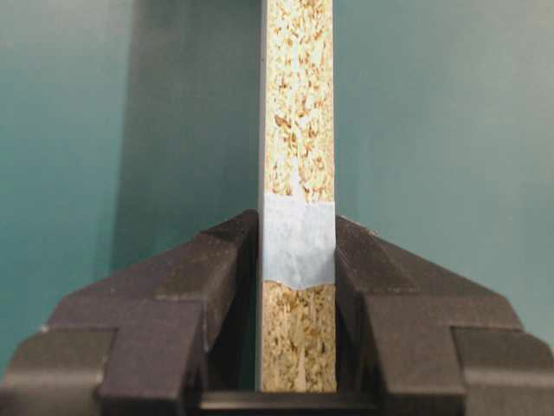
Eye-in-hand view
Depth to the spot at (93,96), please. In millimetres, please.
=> 153 mm.
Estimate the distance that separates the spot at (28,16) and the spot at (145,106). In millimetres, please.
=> 44 mm.
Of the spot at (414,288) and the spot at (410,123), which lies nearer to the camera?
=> The spot at (414,288).
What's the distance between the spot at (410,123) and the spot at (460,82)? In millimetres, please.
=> 20 mm.
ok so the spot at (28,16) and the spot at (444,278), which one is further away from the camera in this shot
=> The spot at (28,16).
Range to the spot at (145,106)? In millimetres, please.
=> 154 mm.
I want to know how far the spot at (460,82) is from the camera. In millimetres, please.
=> 162 mm.
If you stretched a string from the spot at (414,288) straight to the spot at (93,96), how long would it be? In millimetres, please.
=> 109 mm.
